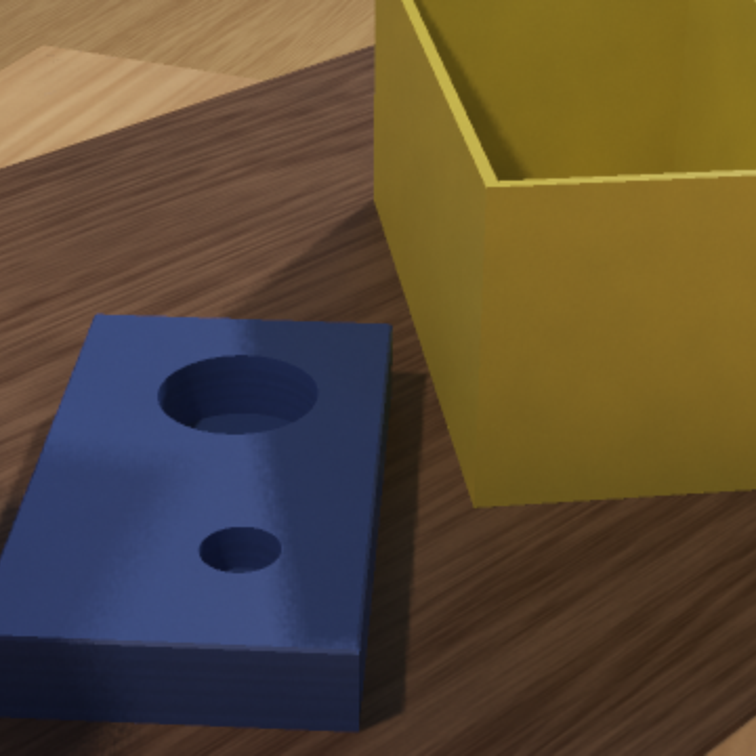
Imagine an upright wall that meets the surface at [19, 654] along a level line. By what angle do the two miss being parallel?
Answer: 0°.
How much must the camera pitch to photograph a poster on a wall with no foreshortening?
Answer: 29°.
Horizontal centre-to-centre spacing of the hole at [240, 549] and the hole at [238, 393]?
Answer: 5 centimeters.
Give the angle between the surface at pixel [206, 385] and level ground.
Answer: 90°.
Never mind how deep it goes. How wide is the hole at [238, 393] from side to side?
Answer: 3 centimeters.
